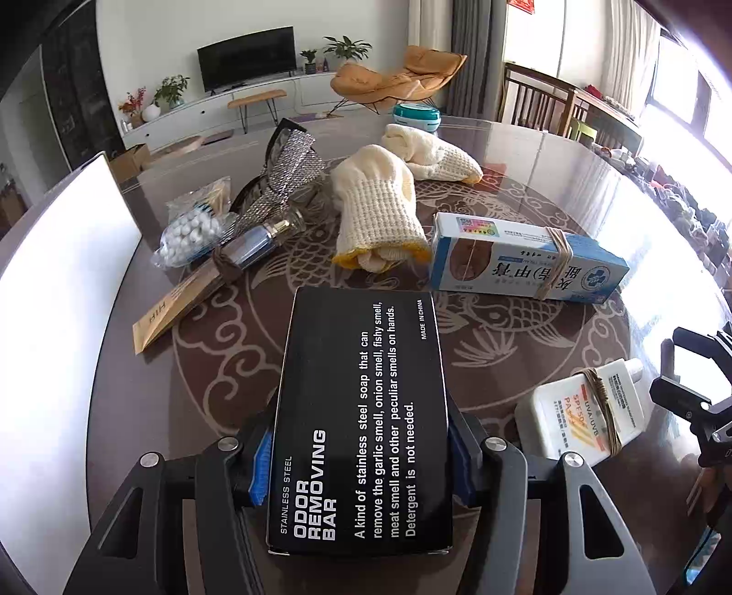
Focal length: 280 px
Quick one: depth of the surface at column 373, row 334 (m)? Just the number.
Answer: 0.104
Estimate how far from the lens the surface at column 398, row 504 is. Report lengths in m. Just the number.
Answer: 0.068
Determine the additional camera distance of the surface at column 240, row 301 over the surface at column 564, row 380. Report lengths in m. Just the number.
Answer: 0.052
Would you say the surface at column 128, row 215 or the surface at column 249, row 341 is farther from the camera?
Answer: surface at column 128, row 215
